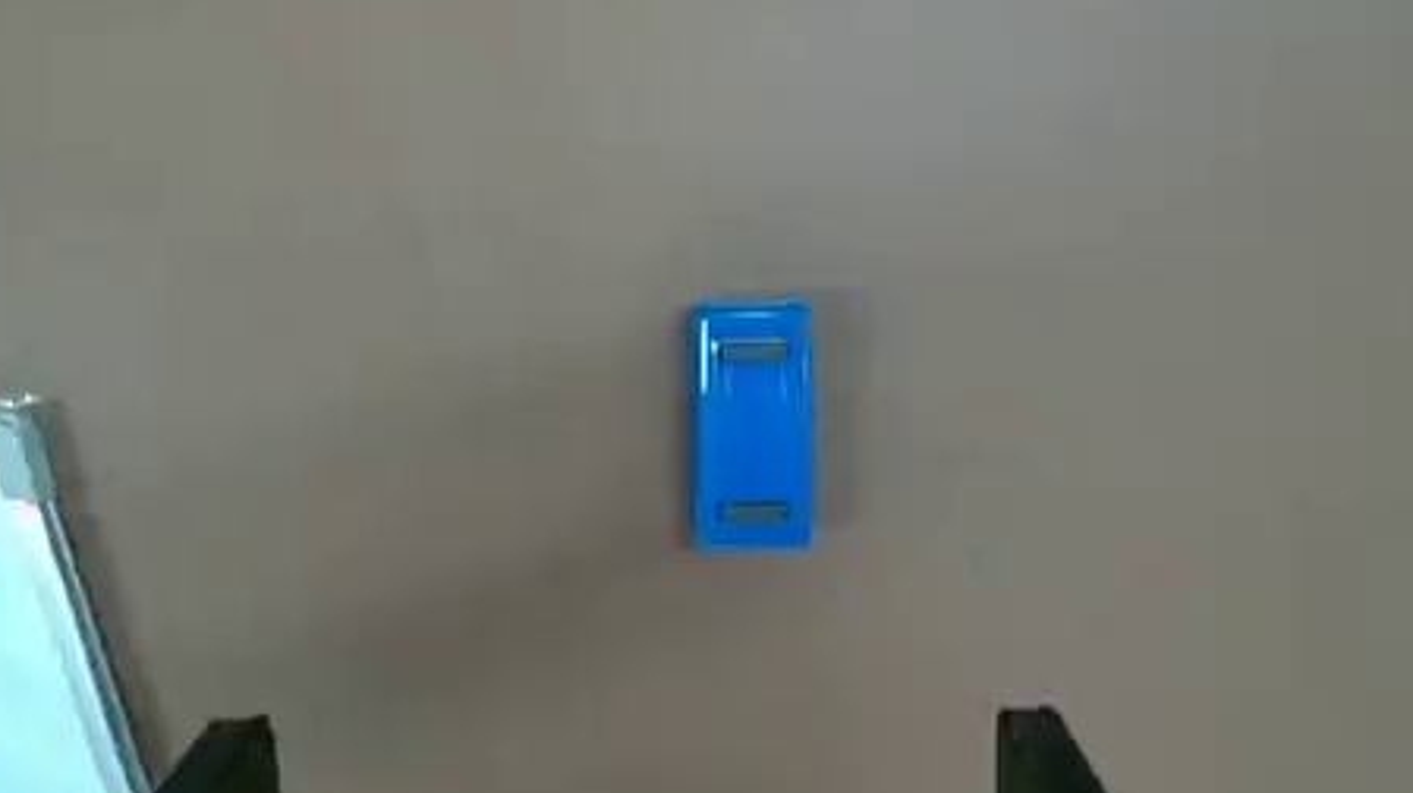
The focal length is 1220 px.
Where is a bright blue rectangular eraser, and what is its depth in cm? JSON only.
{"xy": [750, 347], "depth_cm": 52.1}
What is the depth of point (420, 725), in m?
0.58
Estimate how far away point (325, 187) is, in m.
0.56
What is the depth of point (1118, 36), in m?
0.54
